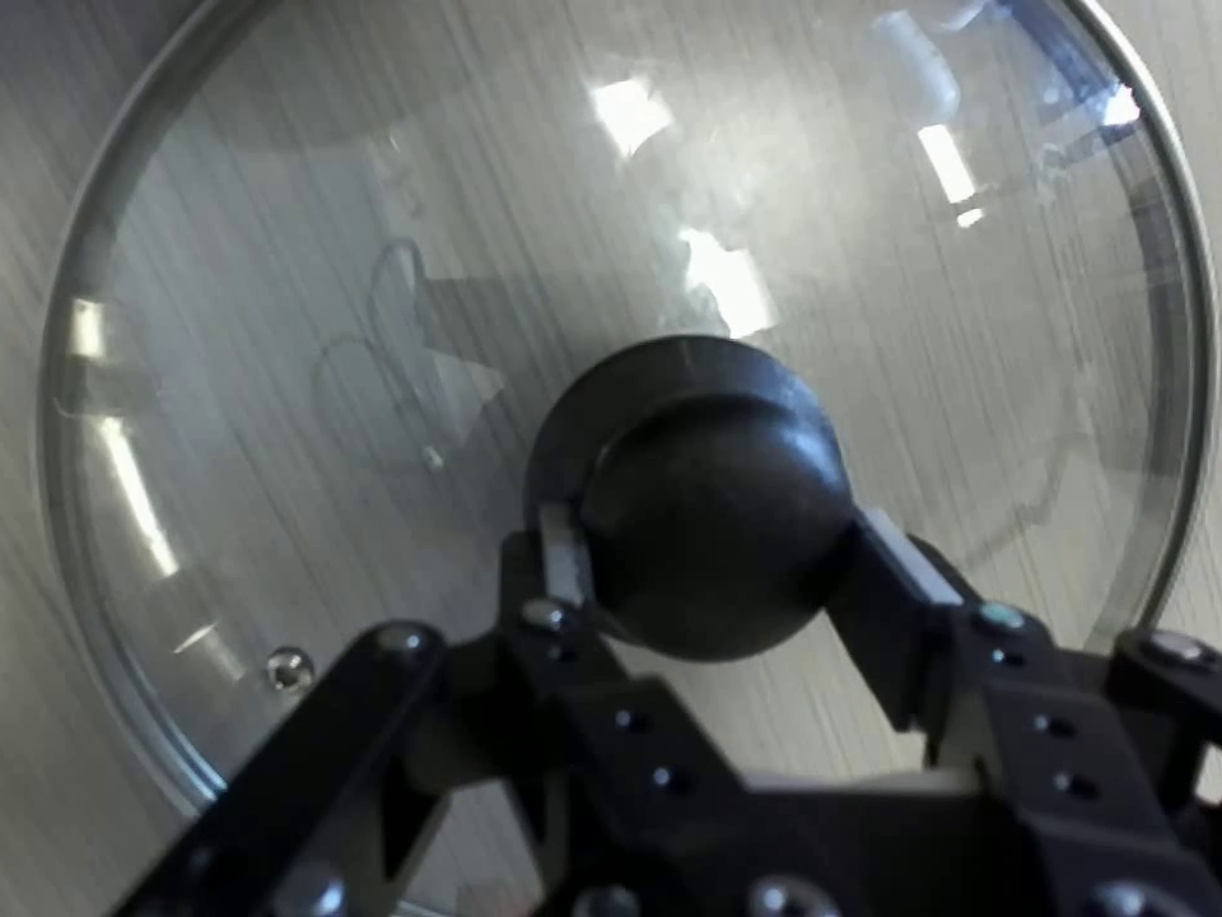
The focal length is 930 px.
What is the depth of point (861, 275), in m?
0.207
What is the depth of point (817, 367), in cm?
21.1
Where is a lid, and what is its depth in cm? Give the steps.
Location: (428, 195)
Opposite edges: (43, 429), (1198, 229)
Size in the image = sqrt((1198 - 43)**2 + (429 - 229)**2) = 1172 px
Actual size ~ 25.7 cm
Depth = focal length * actual size / size in the image = 930 * 25.7 / 1172 = 20.4 cm
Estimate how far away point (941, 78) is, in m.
0.200
